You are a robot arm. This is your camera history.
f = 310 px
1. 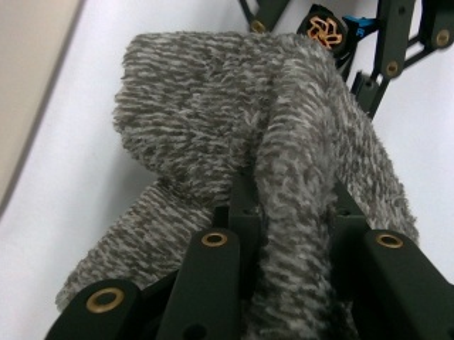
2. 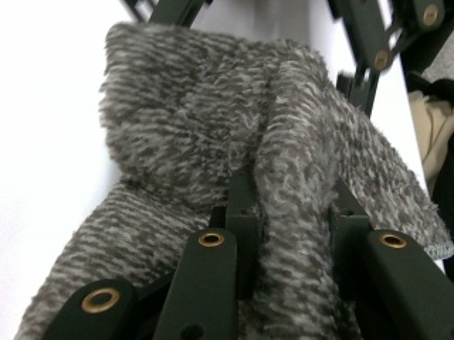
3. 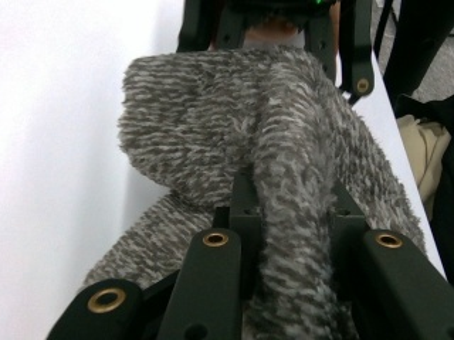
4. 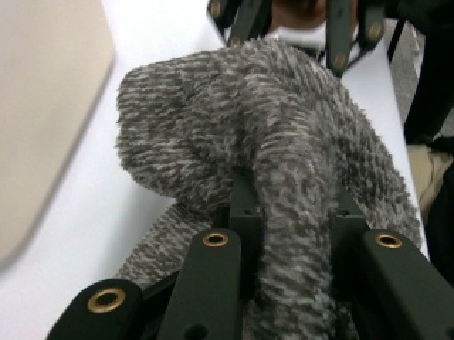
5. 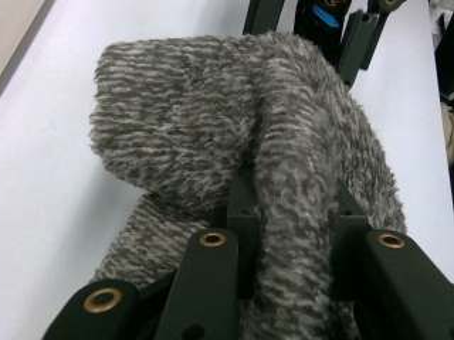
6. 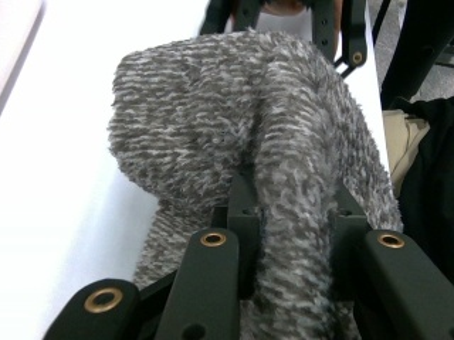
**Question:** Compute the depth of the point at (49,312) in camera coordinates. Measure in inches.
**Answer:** 7.1

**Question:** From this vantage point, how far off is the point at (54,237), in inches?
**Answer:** 7.8

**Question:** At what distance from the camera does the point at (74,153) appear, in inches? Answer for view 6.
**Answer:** 8.7

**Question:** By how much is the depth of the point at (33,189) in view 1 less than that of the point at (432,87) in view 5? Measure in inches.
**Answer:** 1.2

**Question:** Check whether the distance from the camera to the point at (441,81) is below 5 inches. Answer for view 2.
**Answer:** nope

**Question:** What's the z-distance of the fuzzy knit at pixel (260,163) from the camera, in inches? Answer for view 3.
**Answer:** 3.3

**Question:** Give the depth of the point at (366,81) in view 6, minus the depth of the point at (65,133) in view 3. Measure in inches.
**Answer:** 1.8

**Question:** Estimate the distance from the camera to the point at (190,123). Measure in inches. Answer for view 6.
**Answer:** 3.9

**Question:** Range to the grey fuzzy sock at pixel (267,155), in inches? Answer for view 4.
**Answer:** 3.2

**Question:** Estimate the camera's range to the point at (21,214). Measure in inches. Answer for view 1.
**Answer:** 7.1

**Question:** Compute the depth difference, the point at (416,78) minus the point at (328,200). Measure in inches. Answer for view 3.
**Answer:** 13.6

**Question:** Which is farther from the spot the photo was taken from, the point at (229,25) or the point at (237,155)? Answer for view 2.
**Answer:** point at (229,25)

